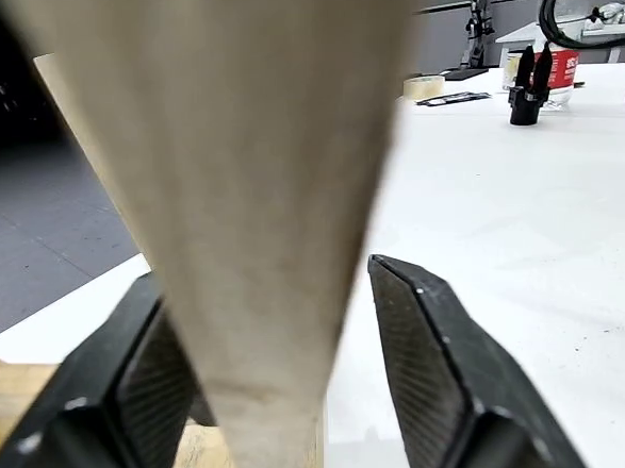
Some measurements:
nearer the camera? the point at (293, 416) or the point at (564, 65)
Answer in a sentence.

Pretty sure it's the point at (293, 416).

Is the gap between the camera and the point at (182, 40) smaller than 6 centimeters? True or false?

true

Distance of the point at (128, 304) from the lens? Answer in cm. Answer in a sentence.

It's 6.4 centimeters away.

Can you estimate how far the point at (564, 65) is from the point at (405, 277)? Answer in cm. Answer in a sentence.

My estimate is 89.6 centimeters.

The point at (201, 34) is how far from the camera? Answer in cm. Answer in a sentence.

It's about 4.6 centimeters away.

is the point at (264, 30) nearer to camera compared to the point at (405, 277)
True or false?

true

